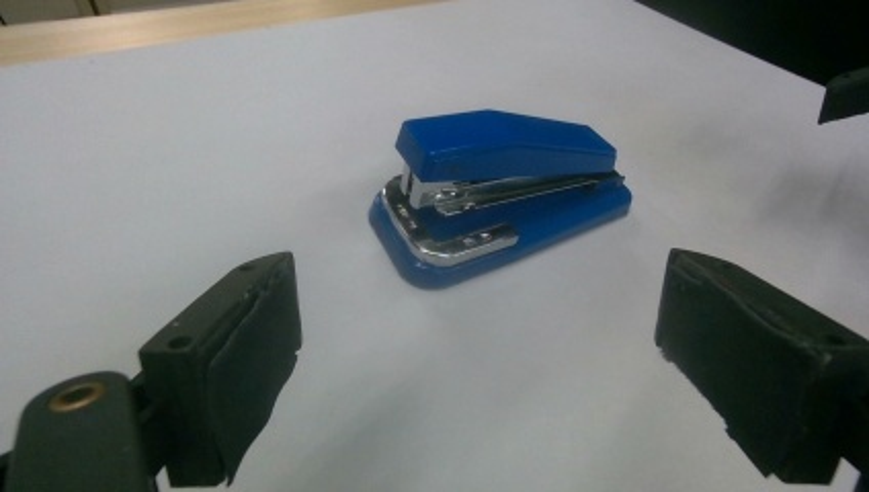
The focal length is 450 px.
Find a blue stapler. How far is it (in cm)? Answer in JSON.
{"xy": [509, 183], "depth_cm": 19.9}
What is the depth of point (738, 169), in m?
0.29
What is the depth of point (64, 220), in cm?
18.1
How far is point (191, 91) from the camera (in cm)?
25.4
